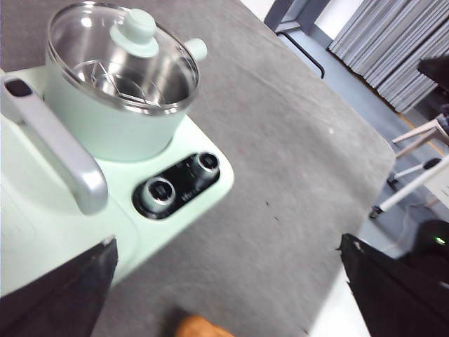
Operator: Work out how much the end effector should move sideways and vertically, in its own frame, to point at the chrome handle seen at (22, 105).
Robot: 17.7 cm left, 2.6 cm up
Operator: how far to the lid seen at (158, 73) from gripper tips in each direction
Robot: 8.6 cm left, 4.5 cm up, 28.9 cm forward
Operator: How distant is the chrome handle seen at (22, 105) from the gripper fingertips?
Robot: 24.5 cm
